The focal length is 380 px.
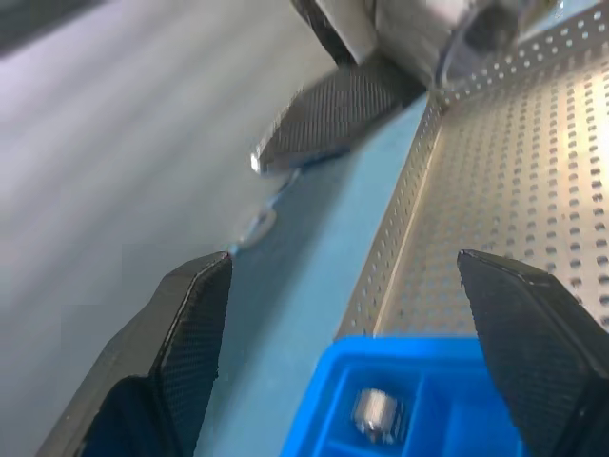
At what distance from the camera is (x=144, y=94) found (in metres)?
0.579

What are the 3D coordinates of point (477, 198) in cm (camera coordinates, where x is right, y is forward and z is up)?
(15.8, 34.0, 3.0)

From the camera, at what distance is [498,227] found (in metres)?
0.299

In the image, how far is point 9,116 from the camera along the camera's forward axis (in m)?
0.459

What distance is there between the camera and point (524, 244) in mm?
270

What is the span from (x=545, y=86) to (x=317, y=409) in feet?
1.282

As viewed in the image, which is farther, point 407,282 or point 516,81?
point 516,81

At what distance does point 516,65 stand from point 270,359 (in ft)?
1.474

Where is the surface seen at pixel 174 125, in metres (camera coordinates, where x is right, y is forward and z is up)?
(-0.214, 0.607, 0.175)

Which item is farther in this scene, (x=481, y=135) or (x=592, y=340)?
(x=481, y=135)

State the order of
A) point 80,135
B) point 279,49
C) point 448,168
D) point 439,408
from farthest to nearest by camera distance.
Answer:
point 279,49
point 80,135
point 448,168
point 439,408

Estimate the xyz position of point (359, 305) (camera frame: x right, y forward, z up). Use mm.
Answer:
(47, 323, -64)

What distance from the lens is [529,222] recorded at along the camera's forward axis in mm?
280

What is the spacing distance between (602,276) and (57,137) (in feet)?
1.967

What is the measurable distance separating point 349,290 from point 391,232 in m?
0.072

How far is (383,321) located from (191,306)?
0.264 m

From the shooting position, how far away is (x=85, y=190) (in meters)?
0.509

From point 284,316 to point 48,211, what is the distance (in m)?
0.337

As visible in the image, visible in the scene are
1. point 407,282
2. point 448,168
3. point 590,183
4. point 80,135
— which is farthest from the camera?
point 80,135

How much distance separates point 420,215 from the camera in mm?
380

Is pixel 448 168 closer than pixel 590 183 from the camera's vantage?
No

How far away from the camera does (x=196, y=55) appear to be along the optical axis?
2.111ft

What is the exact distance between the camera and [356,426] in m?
0.232
